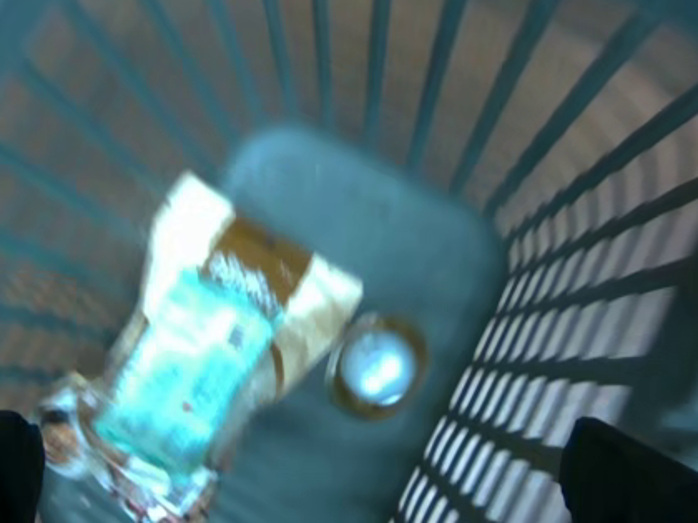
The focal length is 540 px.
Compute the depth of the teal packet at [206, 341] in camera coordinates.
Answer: It's roughly 0.356m from the lens.
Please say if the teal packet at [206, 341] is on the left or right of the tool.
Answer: The teal packet at [206, 341]? left.
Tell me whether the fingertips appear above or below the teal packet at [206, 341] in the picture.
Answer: The fingertips appear below the teal packet at [206, 341] in the picture.
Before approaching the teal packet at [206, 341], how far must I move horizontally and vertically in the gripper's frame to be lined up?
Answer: It's 0.055m to the left and 0.137m down in the gripper's frame.
